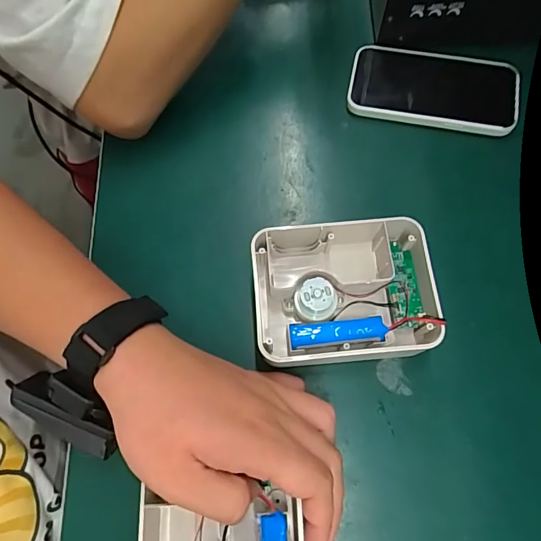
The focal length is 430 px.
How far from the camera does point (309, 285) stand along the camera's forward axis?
307 millimetres

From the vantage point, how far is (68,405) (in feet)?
0.875

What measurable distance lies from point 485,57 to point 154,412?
1.372ft

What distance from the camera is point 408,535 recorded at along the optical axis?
11.39 inches

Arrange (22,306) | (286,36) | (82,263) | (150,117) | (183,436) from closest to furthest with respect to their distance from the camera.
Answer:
1. (183,436)
2. (22,306)
3. (82,263)
4. (150,117)
5. (286,36)

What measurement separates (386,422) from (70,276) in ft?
0.784

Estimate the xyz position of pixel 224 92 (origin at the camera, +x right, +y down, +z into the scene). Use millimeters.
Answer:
(-45, -173, 424)

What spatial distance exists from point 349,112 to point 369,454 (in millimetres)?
293

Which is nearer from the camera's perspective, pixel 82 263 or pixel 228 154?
pixel 82 263

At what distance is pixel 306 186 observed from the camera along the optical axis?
1.243ft

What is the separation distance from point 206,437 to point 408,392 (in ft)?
0.529

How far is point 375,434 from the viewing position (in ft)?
1.026

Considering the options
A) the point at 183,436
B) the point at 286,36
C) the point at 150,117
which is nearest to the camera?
the point at 183,436

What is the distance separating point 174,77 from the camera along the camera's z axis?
351 mm

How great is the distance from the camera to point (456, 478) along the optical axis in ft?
0.988

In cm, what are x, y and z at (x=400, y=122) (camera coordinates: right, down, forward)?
(11.8, -13.4, 39.4)

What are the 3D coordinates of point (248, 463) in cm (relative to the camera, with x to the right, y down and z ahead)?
(-1.2, 10.6, 23.9)

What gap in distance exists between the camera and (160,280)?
1.204ft

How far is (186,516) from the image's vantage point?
29.8cm

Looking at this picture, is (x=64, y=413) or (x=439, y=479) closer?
(x=64, y=413)

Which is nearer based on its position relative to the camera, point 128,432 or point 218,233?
point 128,432

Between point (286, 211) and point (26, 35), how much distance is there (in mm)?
227

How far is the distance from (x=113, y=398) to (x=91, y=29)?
25.5cm
